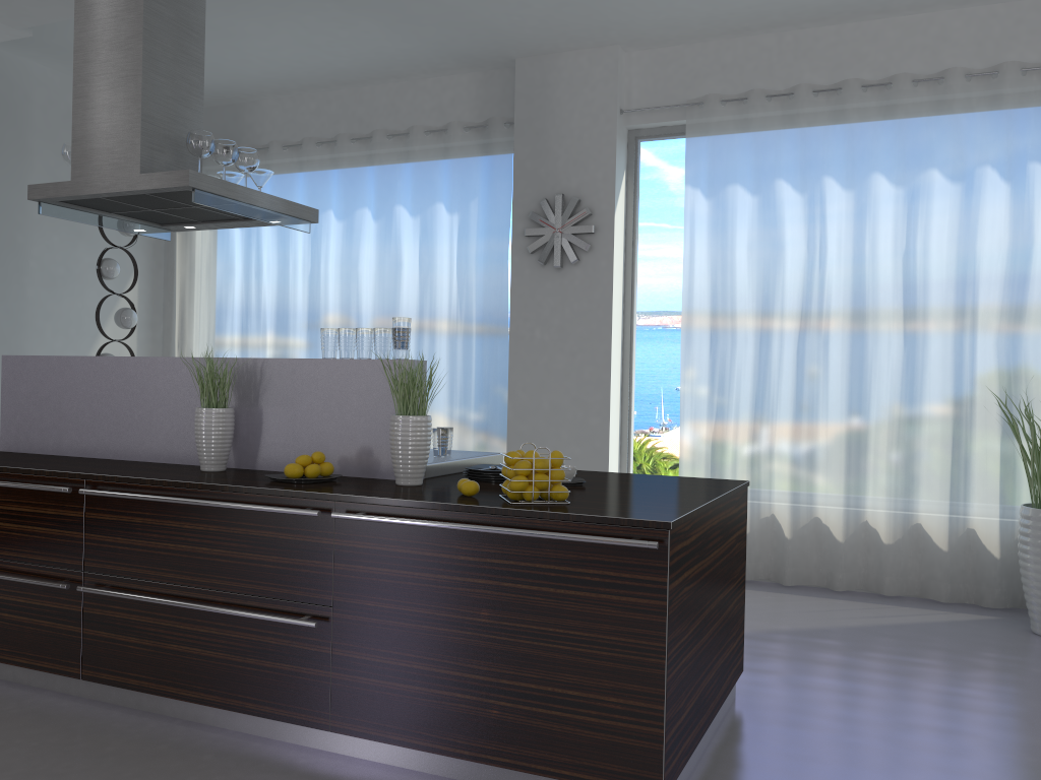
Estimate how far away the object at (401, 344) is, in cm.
338.8
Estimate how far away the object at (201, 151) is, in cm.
406.2
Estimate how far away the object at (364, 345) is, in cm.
345.3
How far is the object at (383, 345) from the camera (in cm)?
342.0
